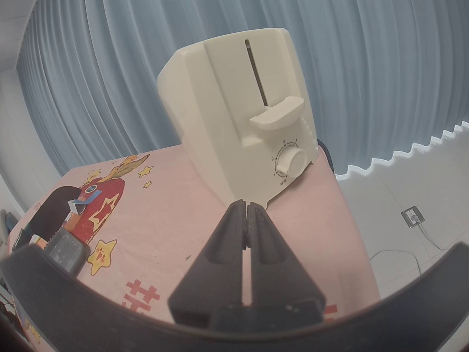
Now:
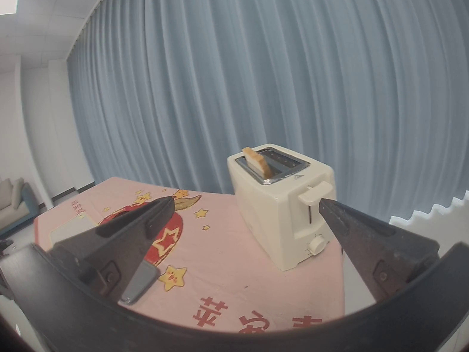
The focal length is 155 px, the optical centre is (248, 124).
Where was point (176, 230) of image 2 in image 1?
[116, 196]
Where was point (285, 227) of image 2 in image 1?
[213, 117]
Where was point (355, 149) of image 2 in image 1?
[323, 88]
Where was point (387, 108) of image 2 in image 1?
[352, 41]
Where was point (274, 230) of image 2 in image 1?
[198, 131]
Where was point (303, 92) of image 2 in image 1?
hidden
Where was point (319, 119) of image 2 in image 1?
hidden
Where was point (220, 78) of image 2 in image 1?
[165, 32]
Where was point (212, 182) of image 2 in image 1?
hidden
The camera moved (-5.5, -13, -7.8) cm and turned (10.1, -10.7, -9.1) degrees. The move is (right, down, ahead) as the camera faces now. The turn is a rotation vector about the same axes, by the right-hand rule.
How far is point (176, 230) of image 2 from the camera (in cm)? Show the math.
Match in image 1: (116, 196)
Lens distortion: too large to triangulate
Depth by eye ≈ 33.3 cm
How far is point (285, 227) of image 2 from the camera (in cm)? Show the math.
Match in image 1: (213, 117)
Lens distortion: too large to triangulate
Depth by eye ≈ 18.5 cm
